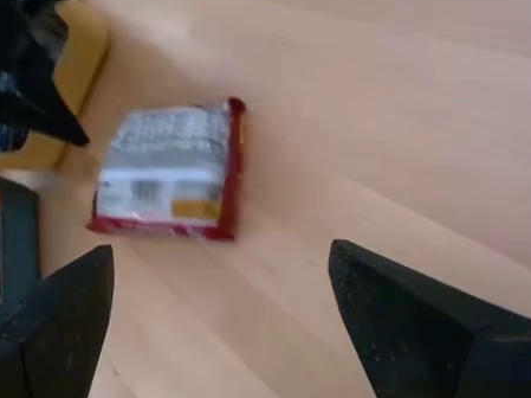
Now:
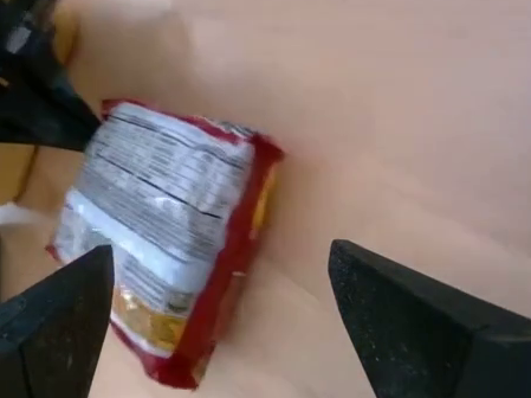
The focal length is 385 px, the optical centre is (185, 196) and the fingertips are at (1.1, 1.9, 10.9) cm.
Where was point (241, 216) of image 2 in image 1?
[233, 142]
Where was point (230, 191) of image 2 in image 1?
[224, 128]
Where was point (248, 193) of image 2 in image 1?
[233, 129]
